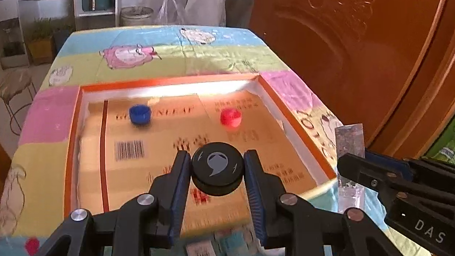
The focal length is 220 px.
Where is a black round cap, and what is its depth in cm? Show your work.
Location: (217, 163)
Edge pixels: (217, 142), (217, 196)
Apparent size = 196 - 142 = 54 px
True size ≈ 3.1 cm
Depth = focal length × true size / apparent size = 220 × 3.1 / 54 = 12.6 cm
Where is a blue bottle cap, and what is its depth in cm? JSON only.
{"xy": [140, 114], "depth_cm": 28.5}
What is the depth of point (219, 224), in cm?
20.1
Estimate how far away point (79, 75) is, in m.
0.359
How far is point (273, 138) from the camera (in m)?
0.313
